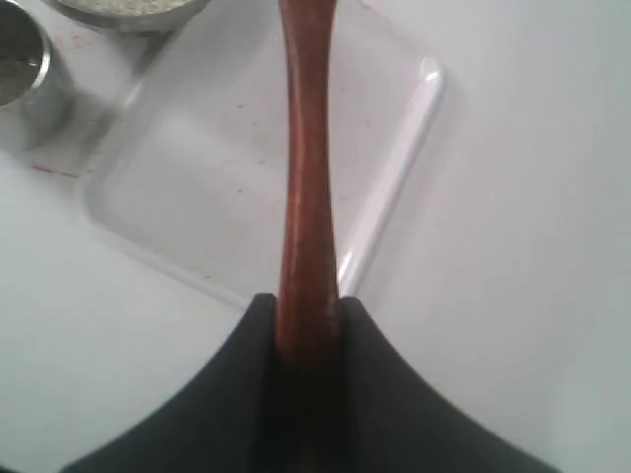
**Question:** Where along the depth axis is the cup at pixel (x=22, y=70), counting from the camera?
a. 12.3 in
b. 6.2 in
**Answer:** a.

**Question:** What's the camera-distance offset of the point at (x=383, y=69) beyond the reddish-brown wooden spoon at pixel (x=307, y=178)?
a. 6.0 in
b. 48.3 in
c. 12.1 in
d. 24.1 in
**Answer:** c.

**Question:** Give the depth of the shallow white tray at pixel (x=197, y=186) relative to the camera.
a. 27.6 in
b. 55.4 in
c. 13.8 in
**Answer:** c.

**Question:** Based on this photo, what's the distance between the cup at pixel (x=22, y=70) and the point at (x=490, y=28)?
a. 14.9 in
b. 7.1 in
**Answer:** a.

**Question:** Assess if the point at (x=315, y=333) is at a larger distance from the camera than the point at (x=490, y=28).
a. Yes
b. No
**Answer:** b.

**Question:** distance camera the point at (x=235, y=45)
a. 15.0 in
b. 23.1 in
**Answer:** a.

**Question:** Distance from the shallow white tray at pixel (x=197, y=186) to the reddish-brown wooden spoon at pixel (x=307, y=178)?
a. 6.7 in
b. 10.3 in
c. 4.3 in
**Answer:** b.

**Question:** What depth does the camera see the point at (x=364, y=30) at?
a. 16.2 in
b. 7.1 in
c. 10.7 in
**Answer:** a.

